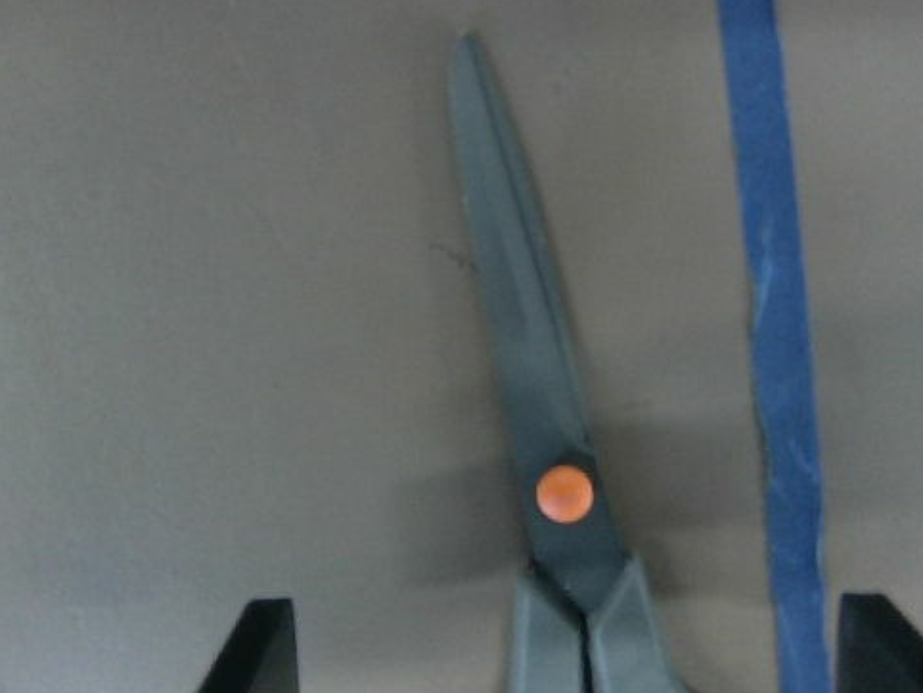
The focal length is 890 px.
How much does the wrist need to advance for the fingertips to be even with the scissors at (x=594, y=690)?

0.006 m

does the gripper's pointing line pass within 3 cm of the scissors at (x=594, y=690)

yes

